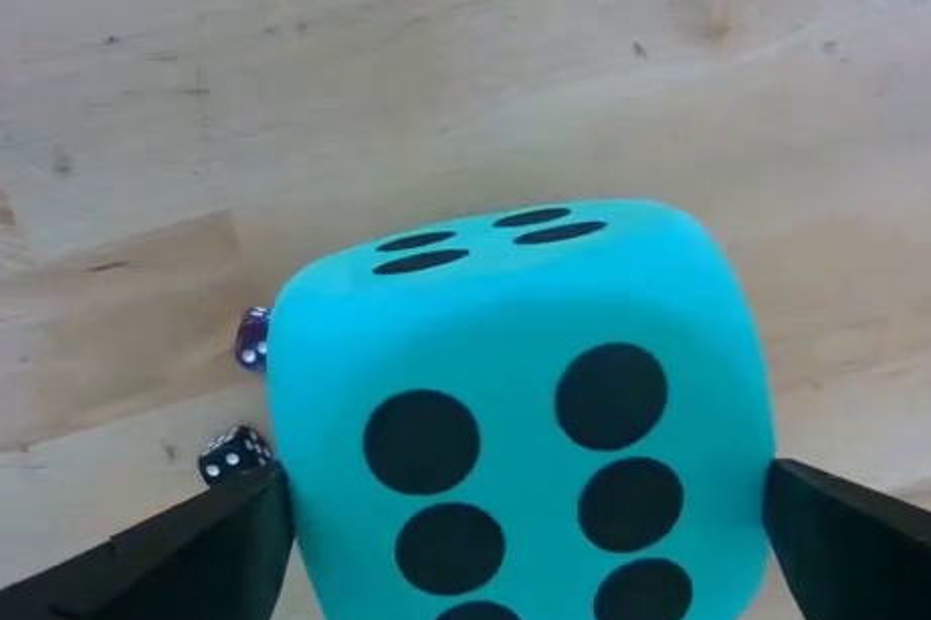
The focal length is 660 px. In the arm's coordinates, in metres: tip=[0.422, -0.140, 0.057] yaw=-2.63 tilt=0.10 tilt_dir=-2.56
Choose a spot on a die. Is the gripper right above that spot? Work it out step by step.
Die: at (520, 390)
Where the gripper would land: (534, 483)
Offset right in the picture: about -0.004 m
Offset up in the picture: about 0.018 m
Picture right, in the arm's axes = (cos(yaw), sin(yaw)) = (cos(-2.63), sin(-2.63)) = (-0.872, -0.490)
Picture up, in the arm's axes = (-sin(yaw), cos(yaw)) = (0.490, -0.872)
Move = offset right * picture right + offset up * picture up = -0.004 * (-0.872, -0.490) + 0.018 * (0.490, -0.872) = (0.012, -0.014) m
Goal = tip + move = (0.422, -0.140) + (0.012, -0.014) = (0.434, -0.154) m
Distance to move = sqrt(0.012^2 + (-0.014)^2) = 0.018 m
Lined up (within 0.02 m)? 0.018 < 0.02, so yes
